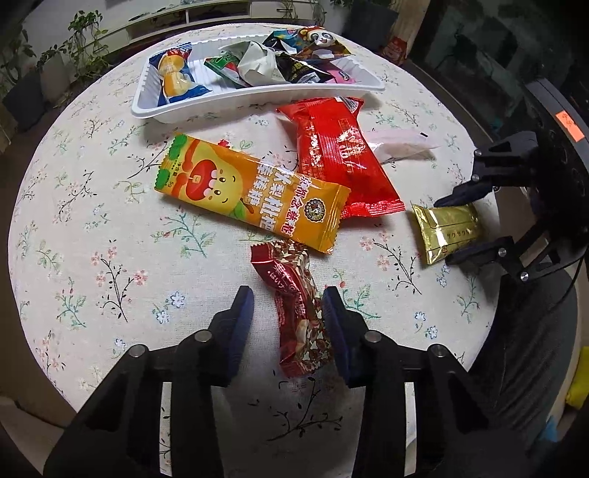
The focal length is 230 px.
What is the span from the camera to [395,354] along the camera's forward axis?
69 millimetres

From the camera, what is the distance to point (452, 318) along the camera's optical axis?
0.433ft

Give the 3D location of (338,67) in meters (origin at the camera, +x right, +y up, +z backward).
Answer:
(0.067, 0.226, -0.239)

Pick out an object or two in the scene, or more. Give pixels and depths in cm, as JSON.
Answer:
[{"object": "red bag", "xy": [339, 154], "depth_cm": 14.0}, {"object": "orange packet", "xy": [250, 191], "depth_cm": 13.4}, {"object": "round floral tablecloth", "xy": [92, 221], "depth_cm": 13.3}, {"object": "dark red patterned snack", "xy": [295, 302], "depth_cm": 10.3}, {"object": "white tray", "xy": [258, 94], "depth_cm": 17.7}]

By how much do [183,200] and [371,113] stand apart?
21.8 centimetres

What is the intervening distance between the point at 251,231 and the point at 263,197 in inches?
0.96

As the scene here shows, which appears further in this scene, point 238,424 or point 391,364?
point 238,424

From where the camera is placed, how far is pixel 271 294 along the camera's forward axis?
0.130 metres

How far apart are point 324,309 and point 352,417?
0.073m

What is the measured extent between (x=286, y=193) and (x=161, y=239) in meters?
0.088

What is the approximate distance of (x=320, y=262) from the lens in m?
0.142

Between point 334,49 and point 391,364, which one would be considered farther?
point 334,49

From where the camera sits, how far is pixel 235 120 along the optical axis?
188 millimetres

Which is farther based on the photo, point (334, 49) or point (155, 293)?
point (334, 49)

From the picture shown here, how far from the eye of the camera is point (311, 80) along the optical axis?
0.196 metres

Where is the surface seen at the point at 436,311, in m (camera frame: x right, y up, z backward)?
(0.108, -0.055, -0.133)

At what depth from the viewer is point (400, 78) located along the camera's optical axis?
0.296m

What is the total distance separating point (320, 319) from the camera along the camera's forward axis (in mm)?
109
